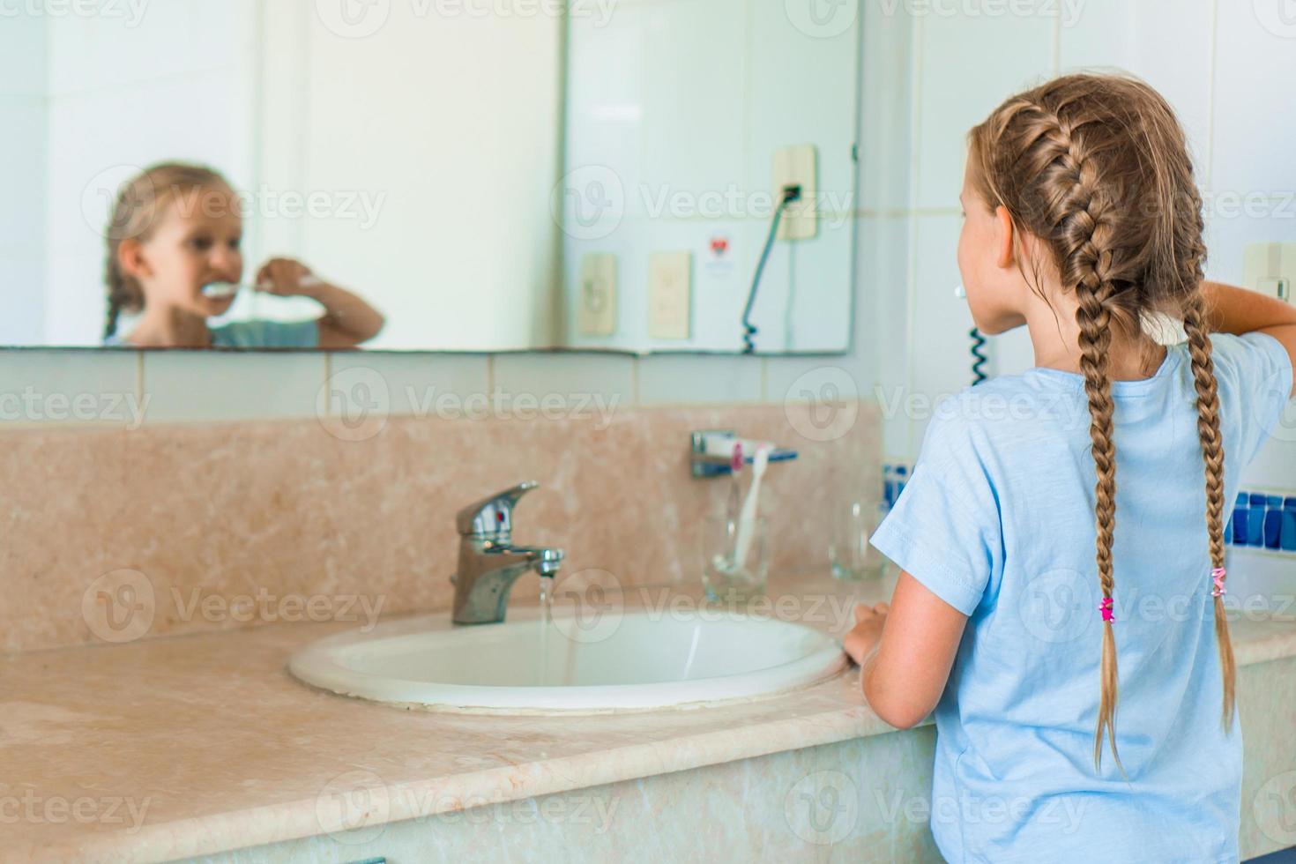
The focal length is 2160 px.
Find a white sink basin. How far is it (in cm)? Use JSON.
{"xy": [569, 661], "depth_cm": 218.9}
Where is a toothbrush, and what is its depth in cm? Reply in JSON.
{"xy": [750, 508], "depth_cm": 239.9}
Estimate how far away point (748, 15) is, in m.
2.537
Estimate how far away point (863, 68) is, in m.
2.650
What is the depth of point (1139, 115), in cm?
178.2
